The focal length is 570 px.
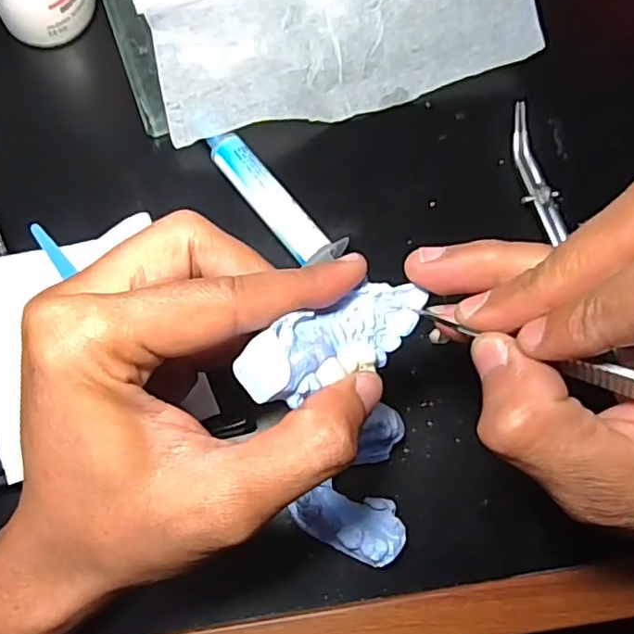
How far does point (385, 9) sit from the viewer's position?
315mm

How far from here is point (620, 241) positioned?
151 mm

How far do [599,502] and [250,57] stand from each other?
253mm

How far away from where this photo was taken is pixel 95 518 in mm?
142

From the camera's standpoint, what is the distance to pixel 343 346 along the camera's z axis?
179 millimetres

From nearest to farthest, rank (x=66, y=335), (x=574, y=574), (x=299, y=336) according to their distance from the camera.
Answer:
(x=66, y=335) < (x=299, y=336) < (x=574, y=574)

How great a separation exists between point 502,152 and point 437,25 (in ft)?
0.23

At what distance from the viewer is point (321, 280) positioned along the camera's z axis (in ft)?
0.56

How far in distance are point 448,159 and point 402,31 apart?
6.5cm

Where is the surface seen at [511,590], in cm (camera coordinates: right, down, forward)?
(8.4, 12.1, 24.4)

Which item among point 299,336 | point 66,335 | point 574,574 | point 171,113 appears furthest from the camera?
point 171,113

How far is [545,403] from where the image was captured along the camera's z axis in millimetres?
151

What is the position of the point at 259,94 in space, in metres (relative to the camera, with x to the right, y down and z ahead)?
(-0.030, -0.101, 0.293)

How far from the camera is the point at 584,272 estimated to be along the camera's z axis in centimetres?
15.5

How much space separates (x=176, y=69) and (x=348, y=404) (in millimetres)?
216

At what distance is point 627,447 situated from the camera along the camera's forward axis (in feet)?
0.51

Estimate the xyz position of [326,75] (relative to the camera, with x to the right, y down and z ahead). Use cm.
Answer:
(0.1, -11.4, 31.2)

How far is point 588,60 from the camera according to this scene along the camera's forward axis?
0.37 meters

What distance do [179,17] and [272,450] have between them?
0.777ft

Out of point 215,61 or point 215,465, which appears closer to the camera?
point 215,465

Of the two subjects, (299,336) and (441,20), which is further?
(441,20)

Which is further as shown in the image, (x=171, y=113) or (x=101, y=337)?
(x=171, y=113)

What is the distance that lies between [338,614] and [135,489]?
140 mm
